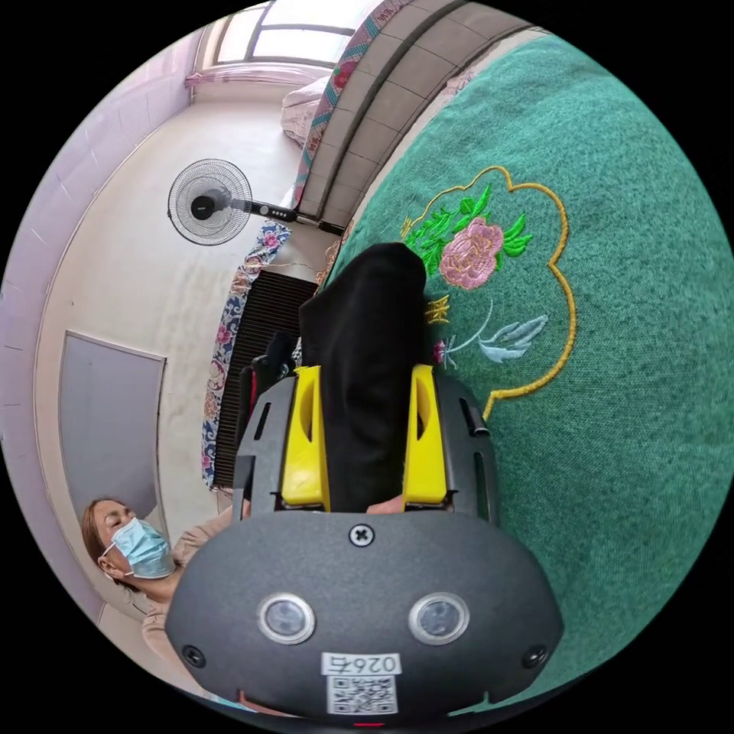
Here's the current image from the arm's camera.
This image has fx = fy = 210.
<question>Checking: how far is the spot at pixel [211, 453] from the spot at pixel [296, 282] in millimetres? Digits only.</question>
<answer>1284</answer>
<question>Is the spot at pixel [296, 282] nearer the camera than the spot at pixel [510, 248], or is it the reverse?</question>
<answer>spot at pixel [510, 248]</answer>
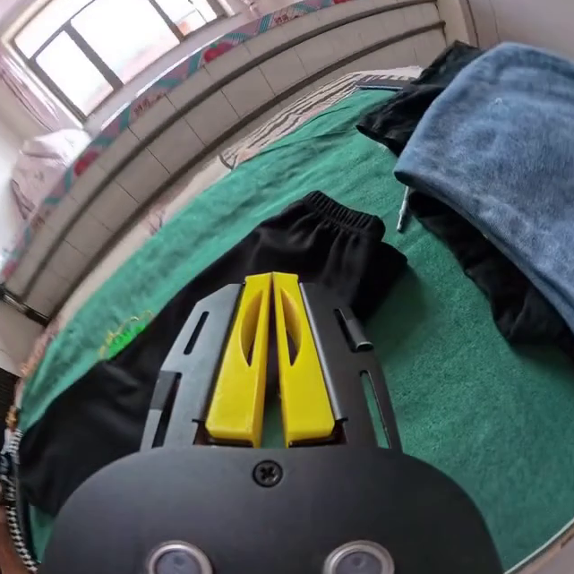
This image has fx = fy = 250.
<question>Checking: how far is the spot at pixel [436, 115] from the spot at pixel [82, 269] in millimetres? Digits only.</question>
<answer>1831</answer>
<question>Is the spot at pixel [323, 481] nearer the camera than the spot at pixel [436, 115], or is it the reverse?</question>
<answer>spot at pixel [323, 481]</answer>
